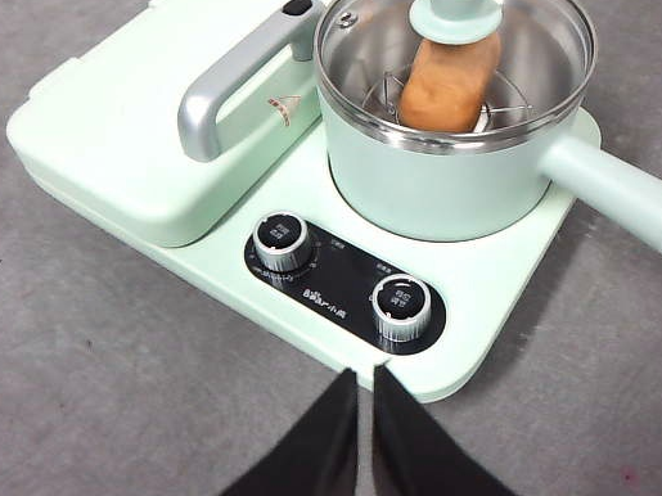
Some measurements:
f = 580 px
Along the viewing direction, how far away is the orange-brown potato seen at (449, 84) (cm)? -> about 32.4 cm
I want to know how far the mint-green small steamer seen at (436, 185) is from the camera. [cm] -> about 31.2 cm
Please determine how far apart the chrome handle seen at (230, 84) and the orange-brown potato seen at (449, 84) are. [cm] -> about 12.9 cm
